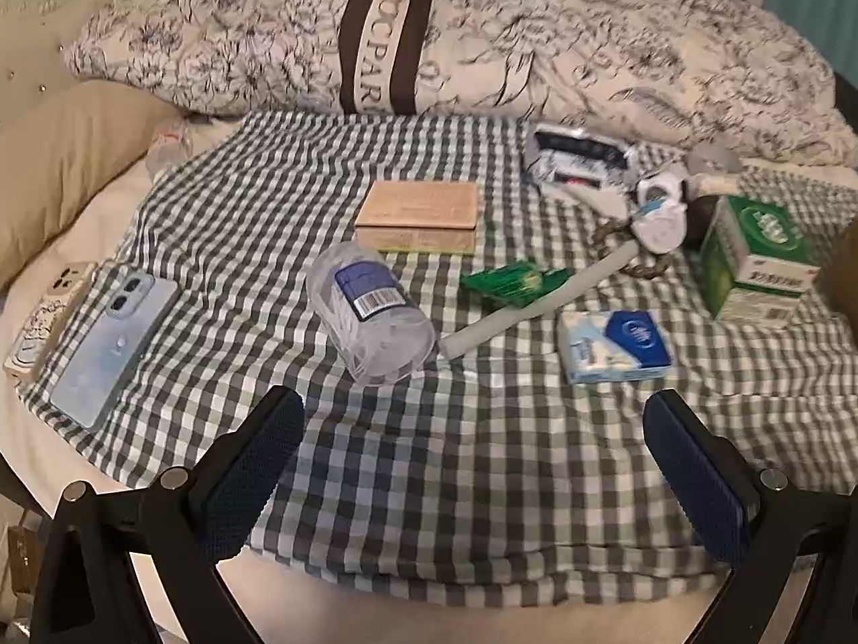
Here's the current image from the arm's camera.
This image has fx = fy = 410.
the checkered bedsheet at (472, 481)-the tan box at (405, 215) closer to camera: checkered bedsheet
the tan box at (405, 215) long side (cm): 10
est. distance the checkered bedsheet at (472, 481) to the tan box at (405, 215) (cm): 22
